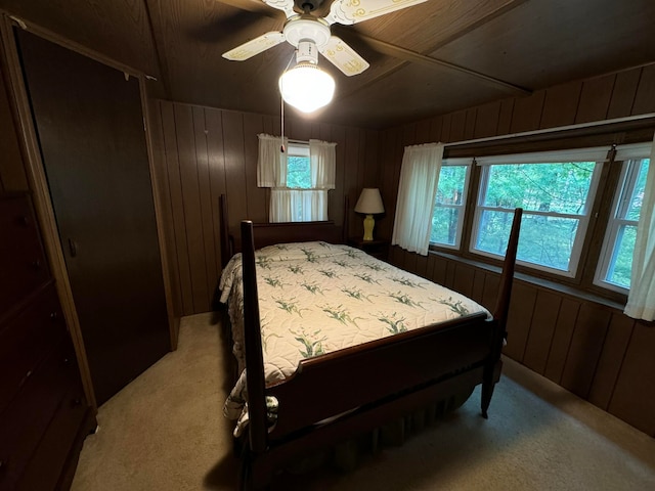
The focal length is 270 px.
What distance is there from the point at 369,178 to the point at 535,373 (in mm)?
2768

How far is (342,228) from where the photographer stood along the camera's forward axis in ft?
11.7

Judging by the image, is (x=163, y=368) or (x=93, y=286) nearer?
(x=93, y=286)

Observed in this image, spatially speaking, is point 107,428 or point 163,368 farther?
point 163,368

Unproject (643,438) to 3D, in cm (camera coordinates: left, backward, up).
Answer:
(-191, -164, -117)

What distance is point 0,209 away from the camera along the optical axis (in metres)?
1.04

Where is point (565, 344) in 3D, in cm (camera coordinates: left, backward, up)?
(-177, -202, -73)

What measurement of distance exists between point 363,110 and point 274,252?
172 centimetres

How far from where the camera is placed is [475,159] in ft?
8.84

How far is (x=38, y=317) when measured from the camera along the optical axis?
1.18 metres

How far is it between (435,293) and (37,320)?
85.4 inches

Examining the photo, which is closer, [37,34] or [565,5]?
[565,5]

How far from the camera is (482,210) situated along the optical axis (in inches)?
107

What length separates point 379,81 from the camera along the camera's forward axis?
2.00 meters

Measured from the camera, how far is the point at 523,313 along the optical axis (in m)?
2.27

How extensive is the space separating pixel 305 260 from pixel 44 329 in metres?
1.92

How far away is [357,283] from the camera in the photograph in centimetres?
215

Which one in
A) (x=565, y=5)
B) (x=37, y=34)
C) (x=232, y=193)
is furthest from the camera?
(x=232, y=193)

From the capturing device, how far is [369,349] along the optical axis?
1.21 meters

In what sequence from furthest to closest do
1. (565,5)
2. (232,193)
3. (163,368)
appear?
(232,193) → (163,368) → (565,5)

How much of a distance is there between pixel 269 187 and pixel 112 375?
2178mm

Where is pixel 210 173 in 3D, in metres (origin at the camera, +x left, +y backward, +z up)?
(1.24, -2.88, 0.77)

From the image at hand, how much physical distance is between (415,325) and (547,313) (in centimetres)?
136
